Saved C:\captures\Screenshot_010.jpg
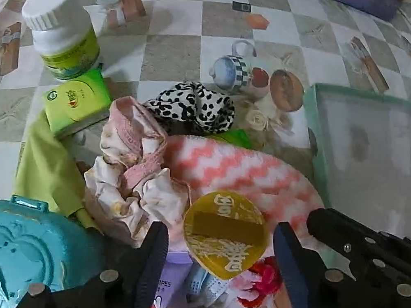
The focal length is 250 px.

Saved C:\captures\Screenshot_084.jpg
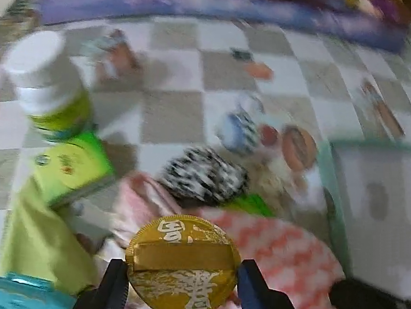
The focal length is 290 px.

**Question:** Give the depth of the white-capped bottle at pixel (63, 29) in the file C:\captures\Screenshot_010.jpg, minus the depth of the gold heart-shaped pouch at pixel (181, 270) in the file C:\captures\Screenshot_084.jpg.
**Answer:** 3.8 cm

